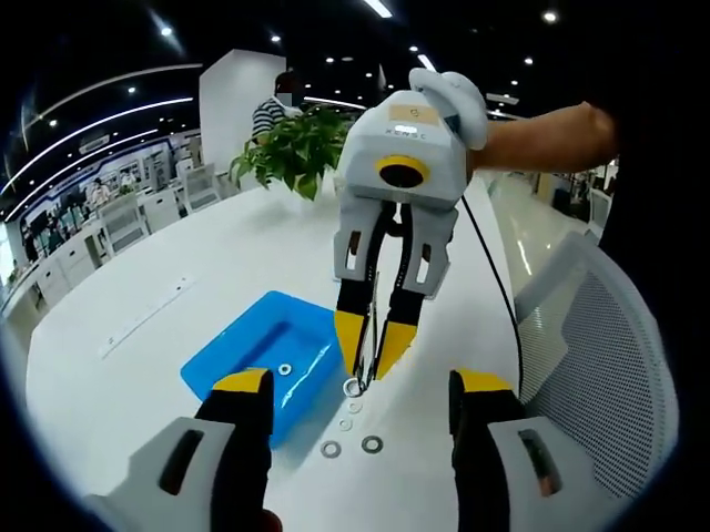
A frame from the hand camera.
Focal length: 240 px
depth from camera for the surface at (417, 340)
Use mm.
around 285 millimetres
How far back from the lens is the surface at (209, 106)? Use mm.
around 2310 millimetres
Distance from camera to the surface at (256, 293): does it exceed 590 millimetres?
no
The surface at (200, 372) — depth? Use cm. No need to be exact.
around 19 centimetres
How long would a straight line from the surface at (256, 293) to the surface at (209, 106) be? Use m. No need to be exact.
around 3.72 metres
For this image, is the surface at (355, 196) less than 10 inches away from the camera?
yes
